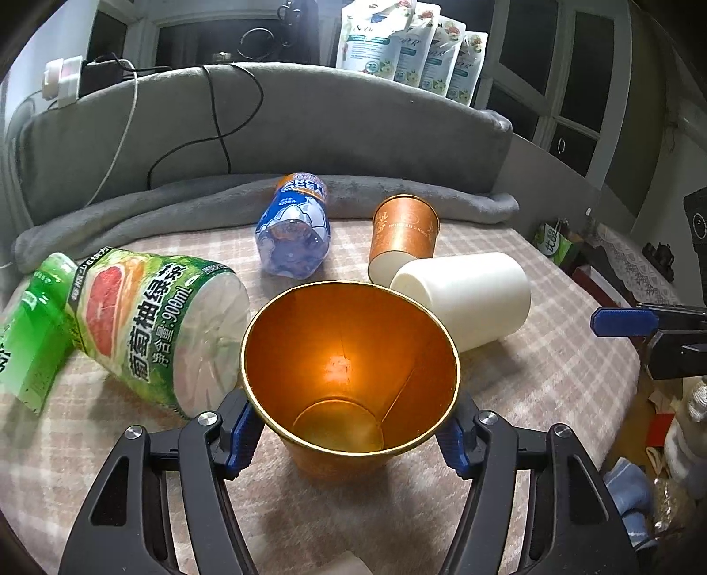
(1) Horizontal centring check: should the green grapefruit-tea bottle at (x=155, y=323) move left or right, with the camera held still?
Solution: right
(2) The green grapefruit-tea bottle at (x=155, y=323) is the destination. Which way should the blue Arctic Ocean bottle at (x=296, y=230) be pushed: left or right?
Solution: left
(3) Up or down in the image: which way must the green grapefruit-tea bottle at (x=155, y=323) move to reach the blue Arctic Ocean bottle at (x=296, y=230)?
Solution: up
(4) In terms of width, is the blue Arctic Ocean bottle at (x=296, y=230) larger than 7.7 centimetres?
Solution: nope
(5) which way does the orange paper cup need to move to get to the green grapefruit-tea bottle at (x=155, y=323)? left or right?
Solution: left
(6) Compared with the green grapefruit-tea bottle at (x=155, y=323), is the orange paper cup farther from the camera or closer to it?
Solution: farther
